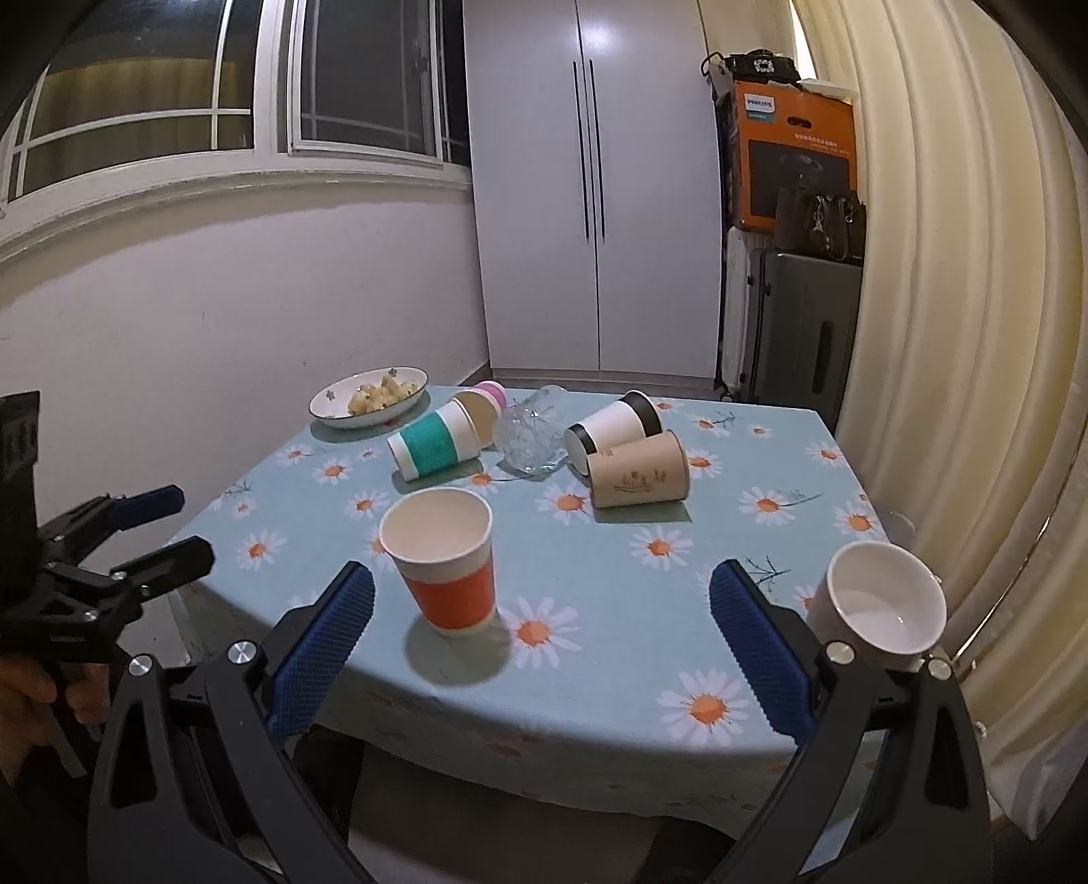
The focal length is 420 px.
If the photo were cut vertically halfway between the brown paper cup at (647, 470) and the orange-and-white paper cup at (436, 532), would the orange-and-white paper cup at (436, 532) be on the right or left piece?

Left

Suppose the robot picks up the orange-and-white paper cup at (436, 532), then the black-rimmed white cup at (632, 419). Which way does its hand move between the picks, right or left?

Right

